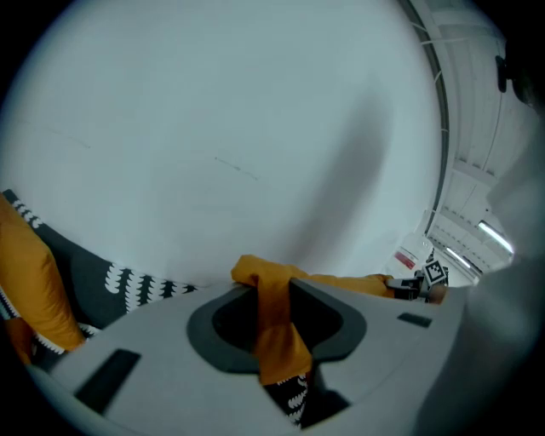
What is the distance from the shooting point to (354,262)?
0.698m

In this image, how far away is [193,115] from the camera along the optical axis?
160mm

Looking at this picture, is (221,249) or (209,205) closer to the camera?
(209,205)

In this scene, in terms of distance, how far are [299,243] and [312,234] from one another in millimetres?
53

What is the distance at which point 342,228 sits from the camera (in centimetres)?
46.0

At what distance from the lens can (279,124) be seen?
21.6 cm

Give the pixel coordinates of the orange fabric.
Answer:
[275,323]

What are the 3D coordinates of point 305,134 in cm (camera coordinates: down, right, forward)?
(-17.9, 7.1, 24.3)

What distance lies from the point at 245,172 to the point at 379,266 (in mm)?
1206

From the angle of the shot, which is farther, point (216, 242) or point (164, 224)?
point (216, 242)

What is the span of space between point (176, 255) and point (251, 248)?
0.640 ft

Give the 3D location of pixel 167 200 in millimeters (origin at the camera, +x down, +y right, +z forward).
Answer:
(-35, -203, 209)

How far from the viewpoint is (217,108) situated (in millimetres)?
168

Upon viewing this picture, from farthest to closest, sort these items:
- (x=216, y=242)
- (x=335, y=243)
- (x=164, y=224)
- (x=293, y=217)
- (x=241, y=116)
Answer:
(x=335, y=243), (x=293, y=217), (x=216, y=242), (x=164, y=224), (x=241, y=116)

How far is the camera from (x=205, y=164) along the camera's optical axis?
8.20 inches

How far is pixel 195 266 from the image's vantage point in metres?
0.304

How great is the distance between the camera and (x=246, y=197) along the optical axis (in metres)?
0.268

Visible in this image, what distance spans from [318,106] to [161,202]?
37.8 centimetres
